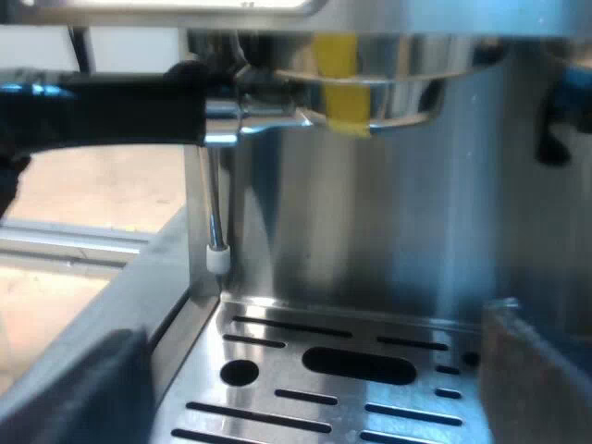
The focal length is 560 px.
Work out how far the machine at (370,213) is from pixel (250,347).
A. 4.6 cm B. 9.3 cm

B

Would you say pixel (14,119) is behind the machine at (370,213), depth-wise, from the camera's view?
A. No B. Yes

A

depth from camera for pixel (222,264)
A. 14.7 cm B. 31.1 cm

B

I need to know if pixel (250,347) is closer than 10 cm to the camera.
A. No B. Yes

A

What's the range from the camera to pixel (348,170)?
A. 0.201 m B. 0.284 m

B

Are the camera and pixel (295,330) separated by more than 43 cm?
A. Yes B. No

B

